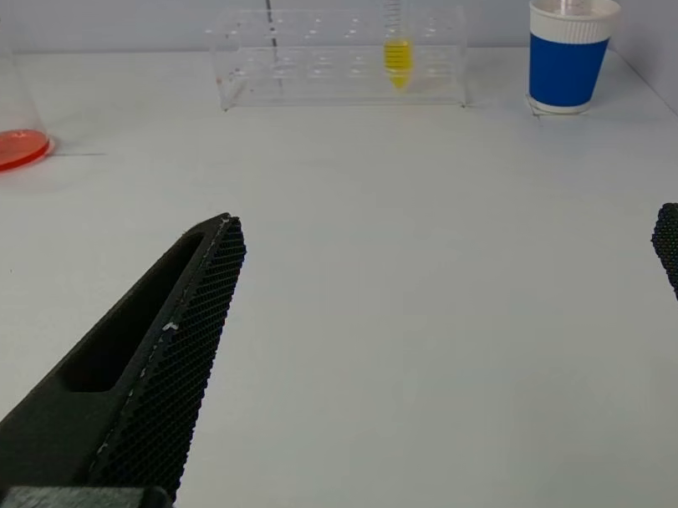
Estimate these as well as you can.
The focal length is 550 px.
Of point (532, 170) and point (660, 113), the more remote from the camera is point (660, 113).
In camera coordinates, point (630, 248) has a depth of 32.6 cm.
How much farther point (136, 53) is than point (377, 201) from the camera: 30.0 cm.
Between point (147, 367) and point (621, 417), the one that lies farther from the camera is point (621, 417).
Measured point to point, point (621, 417) and point (630, 248) are 13.3 cm apart.
Straight-line distance, point (532, 170) to point (136, 53): 51.7 cm.
